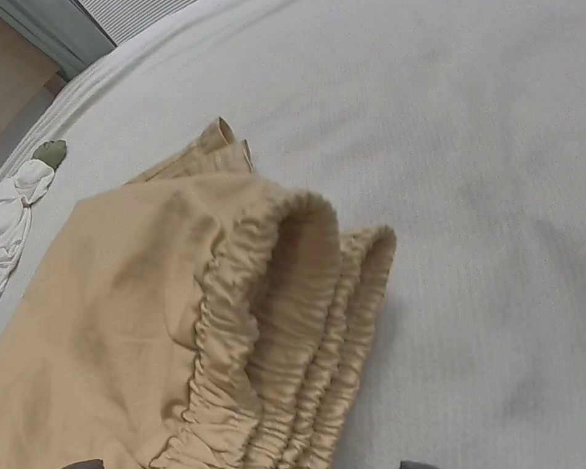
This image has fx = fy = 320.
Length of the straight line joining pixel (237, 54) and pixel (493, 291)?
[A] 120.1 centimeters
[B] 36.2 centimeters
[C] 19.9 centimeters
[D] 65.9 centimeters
[B]
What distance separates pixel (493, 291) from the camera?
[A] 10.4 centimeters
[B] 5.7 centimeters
[A]
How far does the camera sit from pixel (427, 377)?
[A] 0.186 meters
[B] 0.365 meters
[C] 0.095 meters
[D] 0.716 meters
[C]
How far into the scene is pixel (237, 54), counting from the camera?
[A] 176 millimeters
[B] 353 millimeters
[B]
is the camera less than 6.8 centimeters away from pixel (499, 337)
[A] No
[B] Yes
[A]
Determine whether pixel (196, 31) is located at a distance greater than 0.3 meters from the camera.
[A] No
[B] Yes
[B]
